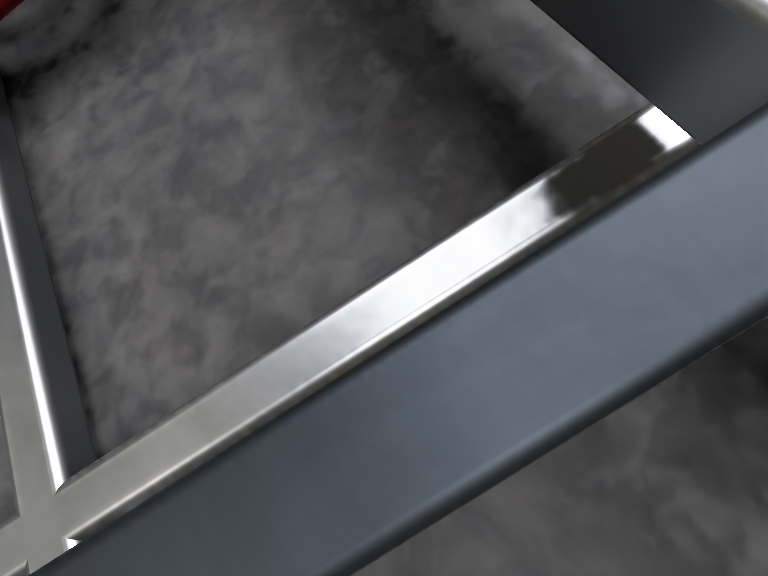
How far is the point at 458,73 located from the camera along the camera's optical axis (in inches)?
17.34

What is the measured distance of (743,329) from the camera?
0.14 metres

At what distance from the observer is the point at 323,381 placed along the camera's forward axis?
0.32 metres

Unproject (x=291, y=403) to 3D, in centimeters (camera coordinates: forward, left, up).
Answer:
(32.5, 6.8, -8.5)

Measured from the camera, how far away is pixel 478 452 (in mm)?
142

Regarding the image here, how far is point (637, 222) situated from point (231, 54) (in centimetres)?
52.9

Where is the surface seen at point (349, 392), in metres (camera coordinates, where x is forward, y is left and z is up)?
(0.159, 0.012, -0.037)

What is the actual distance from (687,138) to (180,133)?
0.49m

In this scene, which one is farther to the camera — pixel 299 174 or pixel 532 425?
pixel 299 174

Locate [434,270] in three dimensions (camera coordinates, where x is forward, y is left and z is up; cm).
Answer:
(32.7, -3.7, 1.3)

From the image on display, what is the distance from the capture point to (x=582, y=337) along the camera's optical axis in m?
0.15

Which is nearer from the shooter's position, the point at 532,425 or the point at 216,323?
the point at 532,425

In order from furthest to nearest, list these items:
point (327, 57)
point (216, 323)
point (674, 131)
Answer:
point (327, 57) > point (216, 323) > point (674, 131)

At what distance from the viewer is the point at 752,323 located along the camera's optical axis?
140mm

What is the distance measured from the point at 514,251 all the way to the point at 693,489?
193 millimetres

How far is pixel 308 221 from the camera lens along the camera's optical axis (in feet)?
1.40

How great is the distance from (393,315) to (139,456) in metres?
0.22

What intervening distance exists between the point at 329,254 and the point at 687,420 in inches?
11.97

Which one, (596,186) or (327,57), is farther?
(327,57)

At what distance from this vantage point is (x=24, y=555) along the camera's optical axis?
1.092 feet

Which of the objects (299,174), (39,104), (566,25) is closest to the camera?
(566,25)

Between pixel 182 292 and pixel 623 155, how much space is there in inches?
15.80

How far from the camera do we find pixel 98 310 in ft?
1.49
